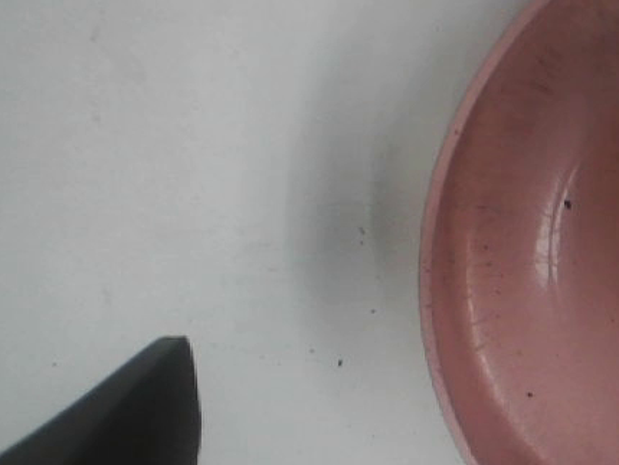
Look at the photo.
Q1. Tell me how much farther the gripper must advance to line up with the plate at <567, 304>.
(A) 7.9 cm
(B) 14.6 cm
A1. A

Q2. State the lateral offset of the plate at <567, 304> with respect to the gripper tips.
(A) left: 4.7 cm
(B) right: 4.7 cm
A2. B

